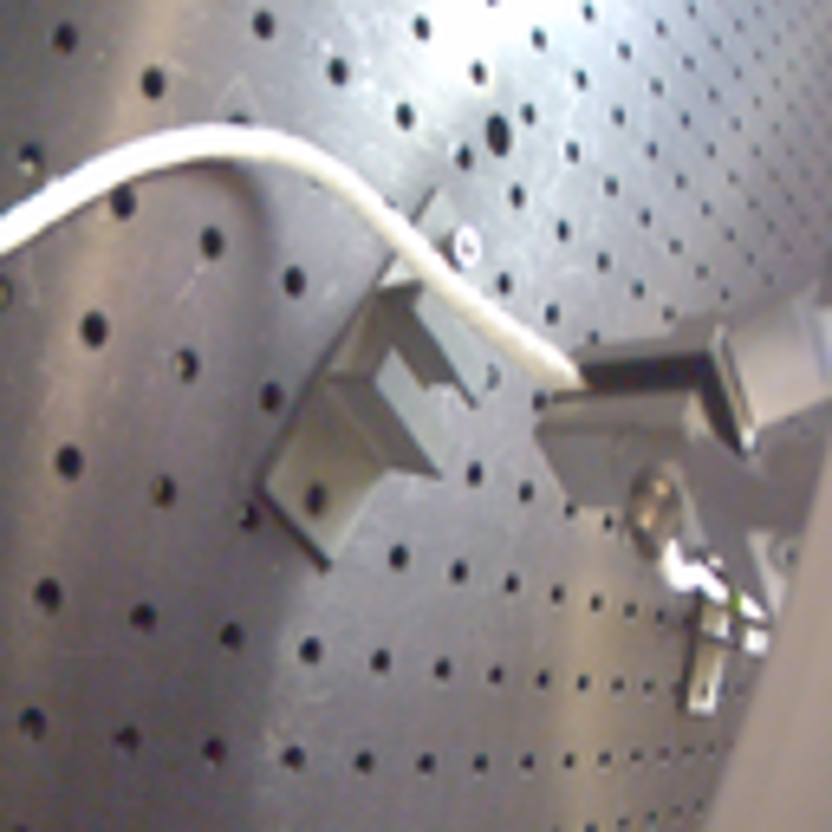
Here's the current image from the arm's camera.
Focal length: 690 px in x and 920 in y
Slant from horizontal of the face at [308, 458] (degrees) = 1
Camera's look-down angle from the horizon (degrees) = 54
